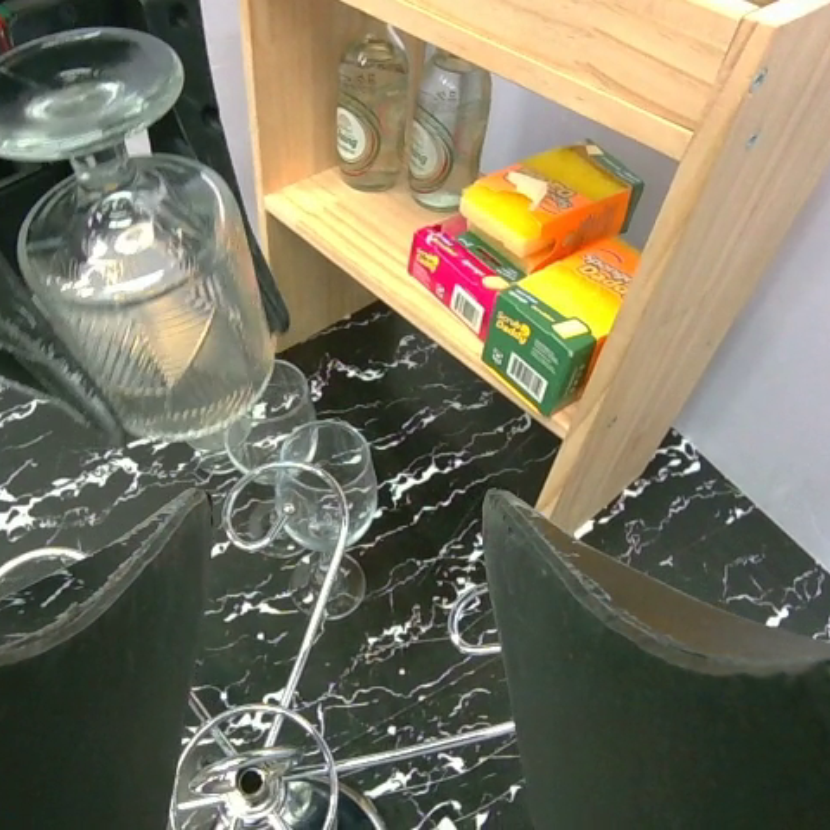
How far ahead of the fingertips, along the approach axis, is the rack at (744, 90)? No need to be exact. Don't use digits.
twenty-one centimetres
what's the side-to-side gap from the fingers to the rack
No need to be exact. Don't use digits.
seventeen centimetres right
